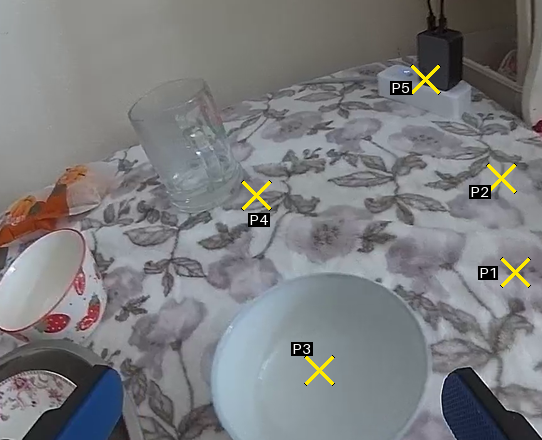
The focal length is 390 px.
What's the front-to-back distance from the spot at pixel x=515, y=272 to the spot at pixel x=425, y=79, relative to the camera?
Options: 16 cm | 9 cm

16 cm

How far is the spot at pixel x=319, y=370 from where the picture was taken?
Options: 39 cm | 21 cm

21 cm

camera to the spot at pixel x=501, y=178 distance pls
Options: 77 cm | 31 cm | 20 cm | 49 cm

31 cm

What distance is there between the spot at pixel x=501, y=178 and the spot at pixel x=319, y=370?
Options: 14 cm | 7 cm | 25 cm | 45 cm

25 cm

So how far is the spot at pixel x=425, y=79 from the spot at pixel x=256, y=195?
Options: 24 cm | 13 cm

24 cm

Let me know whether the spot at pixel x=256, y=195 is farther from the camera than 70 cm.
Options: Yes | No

No

